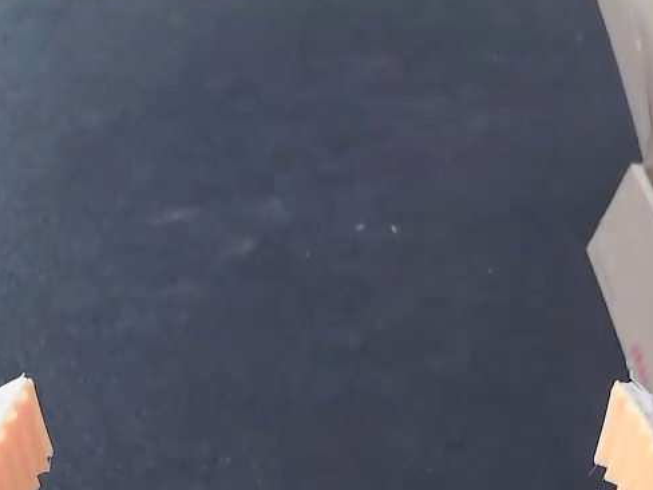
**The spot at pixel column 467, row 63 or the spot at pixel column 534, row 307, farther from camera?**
spot at pixel column 467, row 63

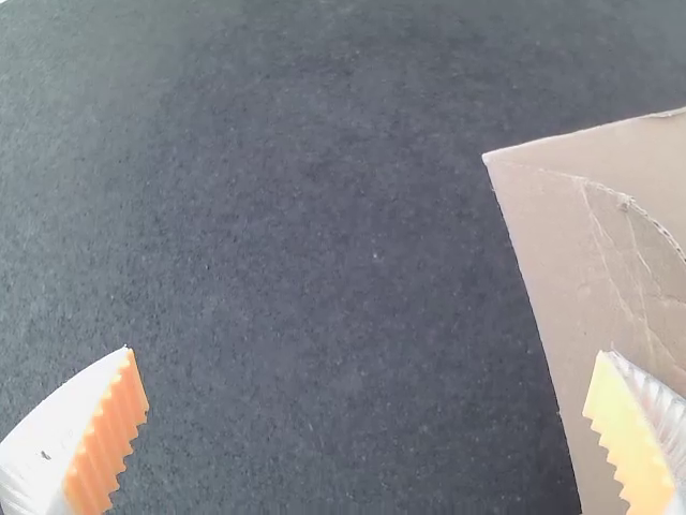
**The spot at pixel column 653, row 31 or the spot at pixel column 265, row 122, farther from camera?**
spot at pixel column 653, row 31

